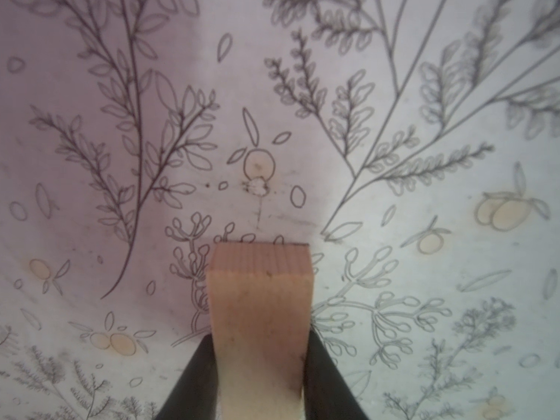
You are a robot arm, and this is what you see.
Point 472,12 lies at roughly 0.056 metres from the camera.
Measured point to point, point 497,232 and point 108,168 are 0.115 metres apart.
By my estimate, point 302,297 is 0.072 metres from the camera.
Point 108,168 has a depth from the camera of 0.070 metres.
